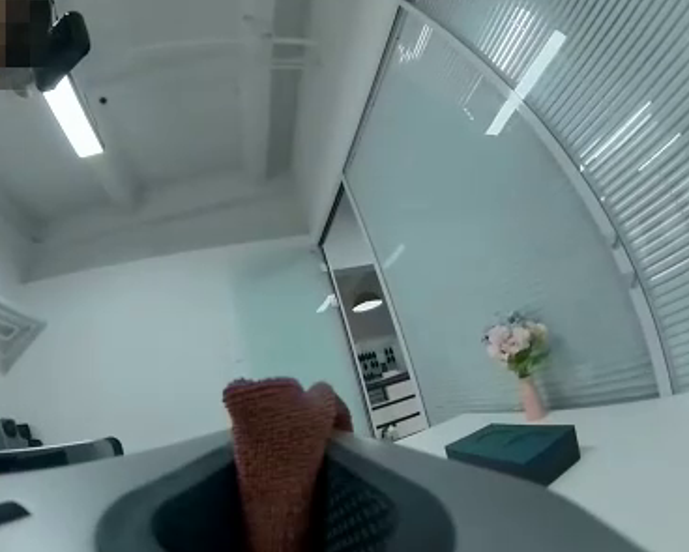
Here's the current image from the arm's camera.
I'm wondering how far the spot at pixel <360, 173> is from the spot at pixel <64, 124>. In mm, please. Format: JSON Answer: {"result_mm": 1904}
Estimate depth: the box. In mm, please. Format: JSON Answer: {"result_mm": 441}
The spot at pixel <489, 100> is it farther from camera than the spot at pixel <321, 358>? Format: JSON Answer: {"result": false}
Point to the cloth, then give the depth in mm. Format: JSON Answer: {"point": [278, 500], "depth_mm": 69}
